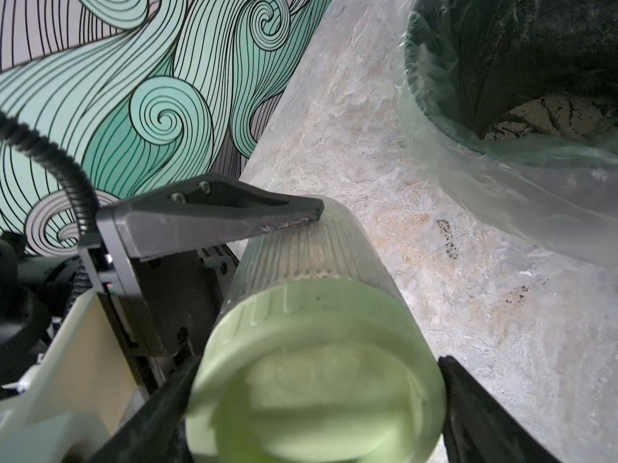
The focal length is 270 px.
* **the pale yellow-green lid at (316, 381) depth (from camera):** 0.08 m.
